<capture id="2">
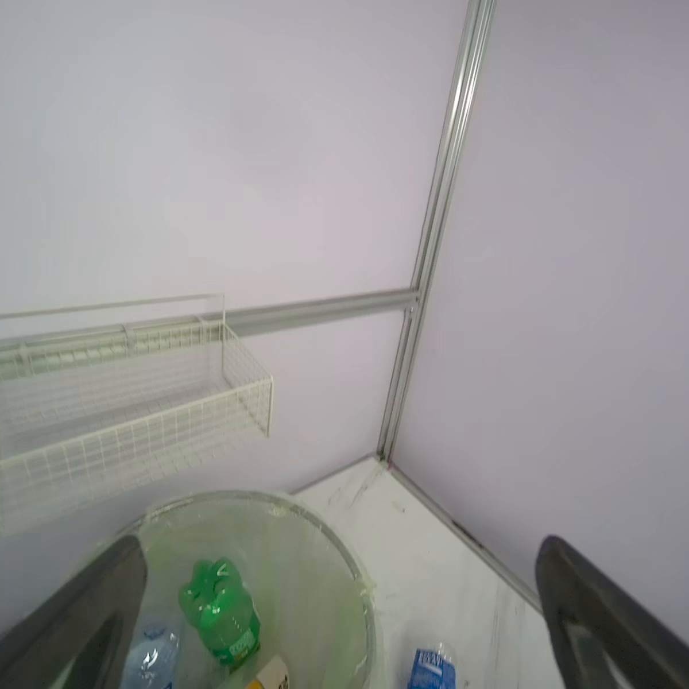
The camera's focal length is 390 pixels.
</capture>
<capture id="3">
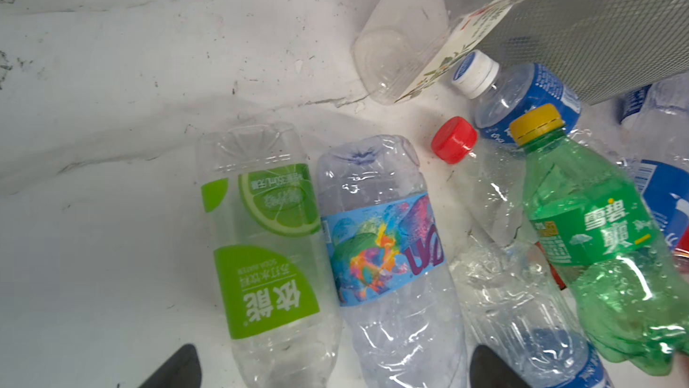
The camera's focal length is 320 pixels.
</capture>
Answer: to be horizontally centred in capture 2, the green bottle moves right.
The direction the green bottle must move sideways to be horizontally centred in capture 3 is left.
